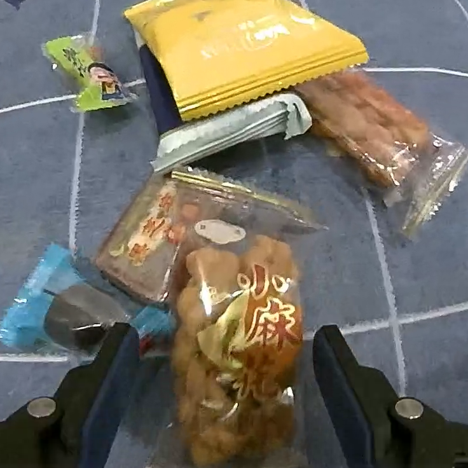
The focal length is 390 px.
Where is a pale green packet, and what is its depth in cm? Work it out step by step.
Position in the image: (231, 127)
Edges: (156, 154), (307, 109)
Apparent size = sqrt((307 - 156)^2 + (154 - 109)^2) = 158 px
Real size ≈ 5.5 cm
Distance from the camera = focal length * real size / apparent size = 390 * 5.5 / 158 = 13.6 cm
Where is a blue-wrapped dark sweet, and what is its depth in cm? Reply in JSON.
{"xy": [72, 308], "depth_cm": 12.3}
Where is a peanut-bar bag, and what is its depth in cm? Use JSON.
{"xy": [384, 131], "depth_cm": 15.1}
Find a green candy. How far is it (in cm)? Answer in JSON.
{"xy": [91, 74], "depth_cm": 16.1}
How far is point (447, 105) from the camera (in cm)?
17.6
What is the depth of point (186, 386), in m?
0.109
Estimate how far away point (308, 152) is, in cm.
16.5
